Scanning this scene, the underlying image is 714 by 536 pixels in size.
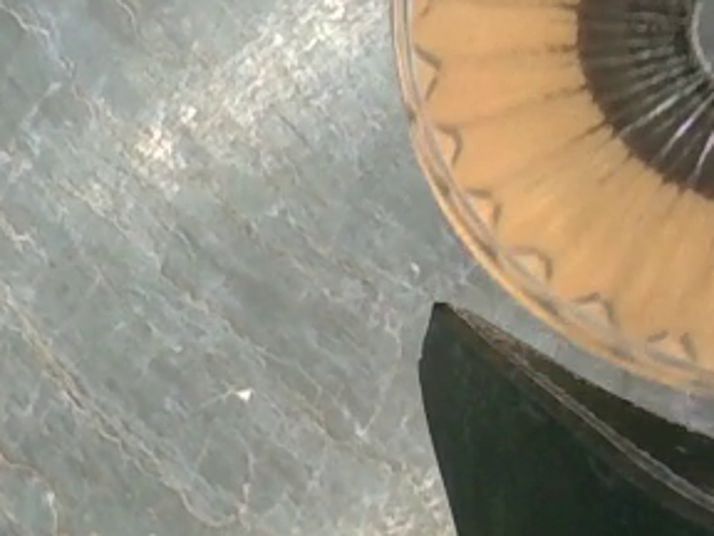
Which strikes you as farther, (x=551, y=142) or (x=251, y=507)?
(x=251, y=507)

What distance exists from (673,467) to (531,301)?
0.09 metres

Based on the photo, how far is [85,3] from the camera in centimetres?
36.6

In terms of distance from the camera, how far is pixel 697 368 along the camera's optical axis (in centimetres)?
18.4

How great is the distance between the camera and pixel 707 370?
7.23 inches

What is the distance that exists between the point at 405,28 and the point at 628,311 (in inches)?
2.36

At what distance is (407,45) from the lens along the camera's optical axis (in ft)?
0.62

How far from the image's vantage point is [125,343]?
378 mm

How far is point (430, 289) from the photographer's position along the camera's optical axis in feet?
1.13

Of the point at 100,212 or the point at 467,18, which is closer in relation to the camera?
the point at 467,18

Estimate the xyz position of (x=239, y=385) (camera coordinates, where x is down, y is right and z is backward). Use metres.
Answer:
(0.040, -0.042, -0.367)

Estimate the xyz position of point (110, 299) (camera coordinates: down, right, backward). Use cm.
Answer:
(1.1, -8.9, -37.7)

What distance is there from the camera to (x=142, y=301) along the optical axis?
1.228ft

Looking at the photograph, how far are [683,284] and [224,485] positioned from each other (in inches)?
8.93

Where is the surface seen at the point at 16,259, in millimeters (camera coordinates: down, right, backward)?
(-3, -128, -387)

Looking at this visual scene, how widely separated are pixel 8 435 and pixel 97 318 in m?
0.06

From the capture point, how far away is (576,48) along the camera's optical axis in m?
0.18

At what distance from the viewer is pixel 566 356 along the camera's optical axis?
33.6 cm

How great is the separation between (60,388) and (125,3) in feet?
0.47

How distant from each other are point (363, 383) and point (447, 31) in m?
0.19

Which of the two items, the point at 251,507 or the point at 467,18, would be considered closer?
the point at 467,18
